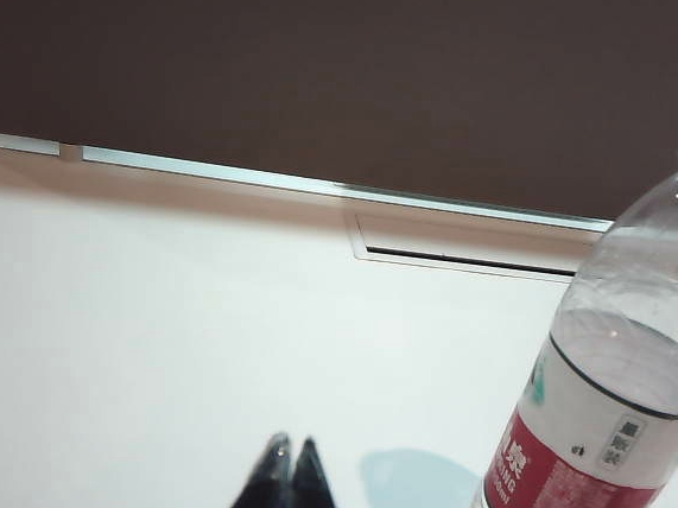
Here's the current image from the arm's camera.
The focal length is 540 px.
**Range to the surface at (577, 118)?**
63 cm

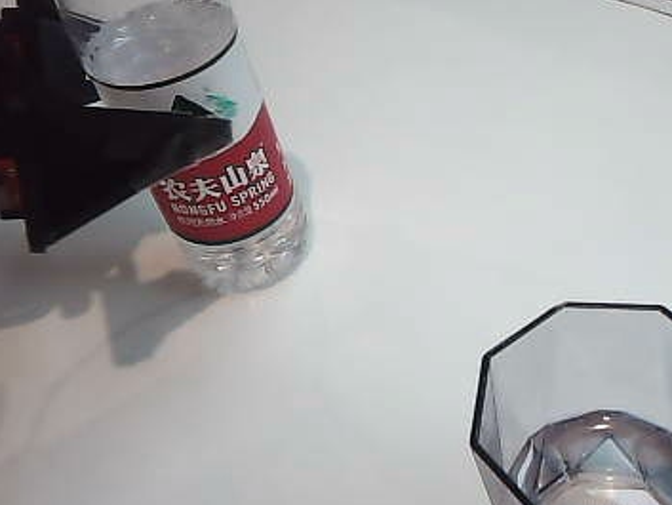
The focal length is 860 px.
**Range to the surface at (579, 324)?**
28 cm

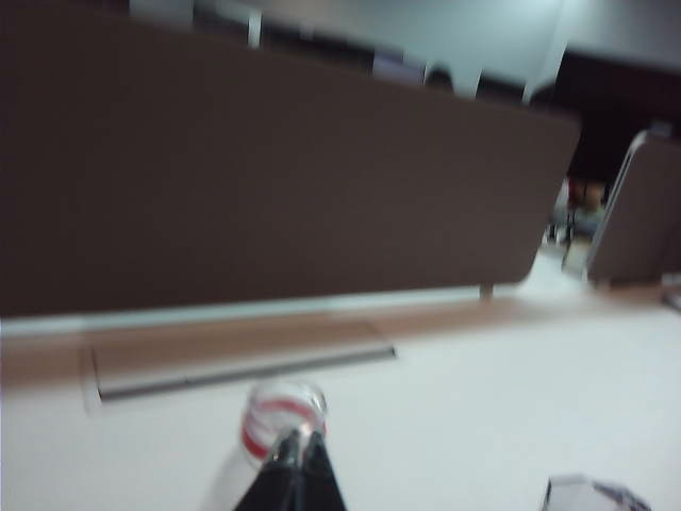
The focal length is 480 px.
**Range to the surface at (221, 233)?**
63 cm

